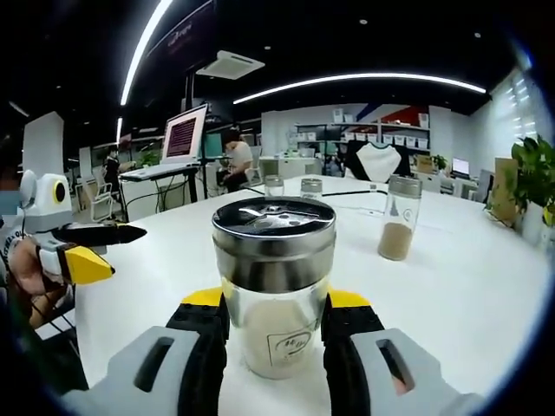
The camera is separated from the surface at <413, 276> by 0.2m.
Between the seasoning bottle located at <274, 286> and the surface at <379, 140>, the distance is 5.0m.
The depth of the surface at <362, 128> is 4.2m.
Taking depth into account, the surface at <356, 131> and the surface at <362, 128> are 0.2m apart.
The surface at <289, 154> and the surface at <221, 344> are 4.0m apart.
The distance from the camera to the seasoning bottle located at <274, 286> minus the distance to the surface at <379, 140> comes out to -3.9m.
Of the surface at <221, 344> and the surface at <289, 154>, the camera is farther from the surface at <289, 154>.
